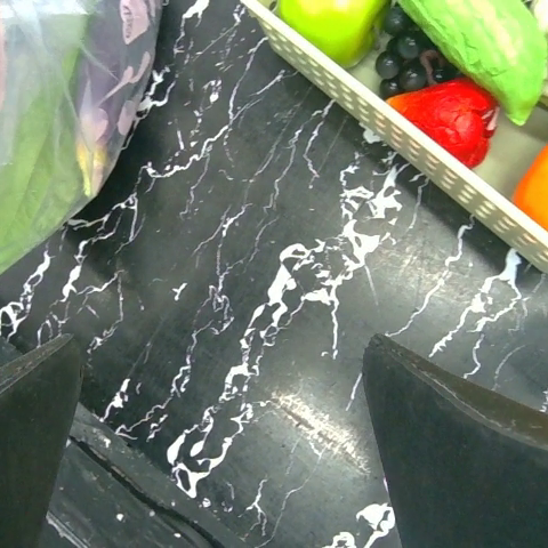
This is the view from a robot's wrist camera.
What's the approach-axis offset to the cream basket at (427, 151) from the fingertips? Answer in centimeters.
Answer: 16.8 centimeters in the pointing direction.
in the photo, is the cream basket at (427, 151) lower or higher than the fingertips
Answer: The cream basket at (427, 151) is higher in the photo.
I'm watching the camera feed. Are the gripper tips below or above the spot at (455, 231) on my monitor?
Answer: The gripper tips appear below the spot at (455, 231) in the frame.
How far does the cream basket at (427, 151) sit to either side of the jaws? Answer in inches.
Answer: That's 4.9 inches right.
